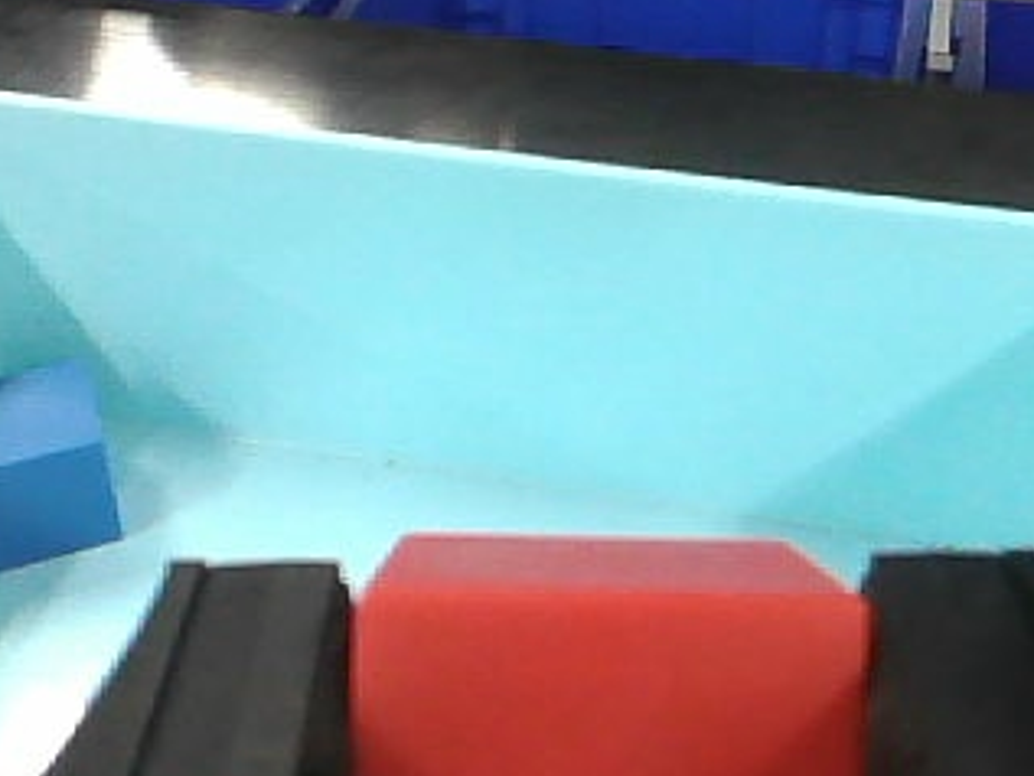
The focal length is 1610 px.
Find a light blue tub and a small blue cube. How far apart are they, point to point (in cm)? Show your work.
Light blue tub: pixel (353, 343), depth ≈ 42.2 cm
Small blue cube: pixel (27, 428), depth ≈ 39.9 cm
Difference across the image ≈ 7.9 cm
Depth difference = 42.2 - 39.9 = 2.3 cm
Straight-line distance = √(difference across the image² + depth difference²) = √(7.9² + 2.3²) = 8.2 cm
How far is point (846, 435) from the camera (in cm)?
40.7
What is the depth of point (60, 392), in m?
0.409
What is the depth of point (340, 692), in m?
0.098
